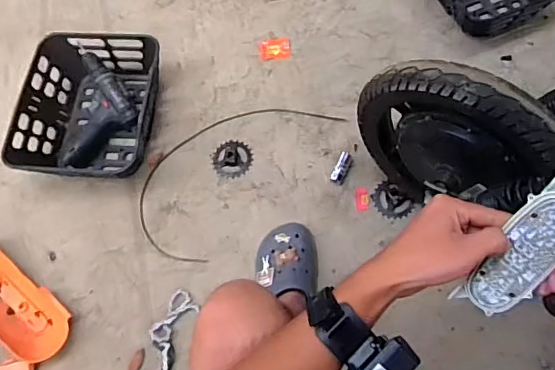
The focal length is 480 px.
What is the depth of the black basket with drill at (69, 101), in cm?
103.1
